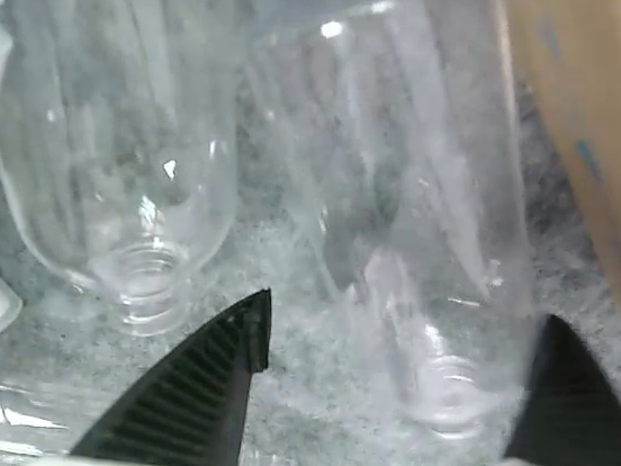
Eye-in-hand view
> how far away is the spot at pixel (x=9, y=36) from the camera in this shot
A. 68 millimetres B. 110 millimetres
B.
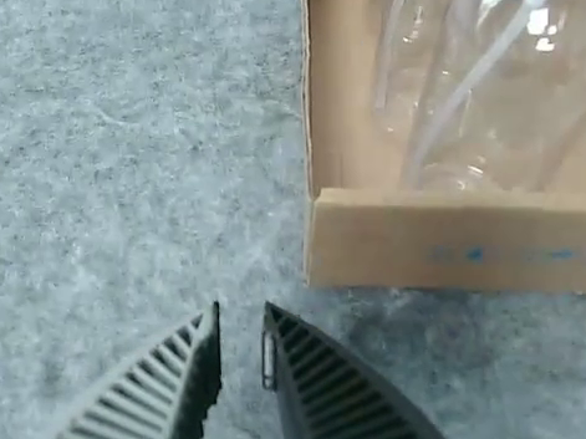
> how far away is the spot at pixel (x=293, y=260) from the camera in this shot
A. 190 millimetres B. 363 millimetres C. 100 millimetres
A.
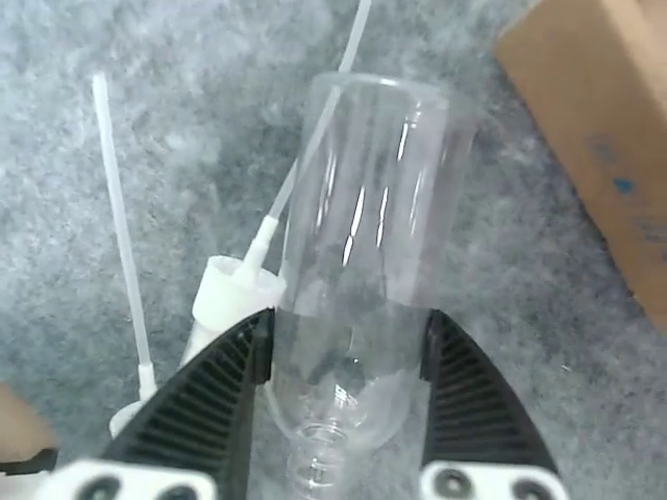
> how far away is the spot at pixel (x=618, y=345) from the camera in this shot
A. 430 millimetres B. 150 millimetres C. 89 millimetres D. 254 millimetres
B.
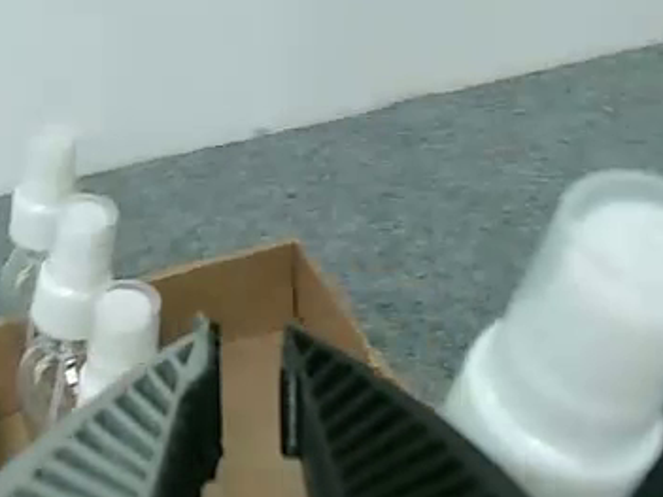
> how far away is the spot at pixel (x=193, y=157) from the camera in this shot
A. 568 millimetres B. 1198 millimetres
A.
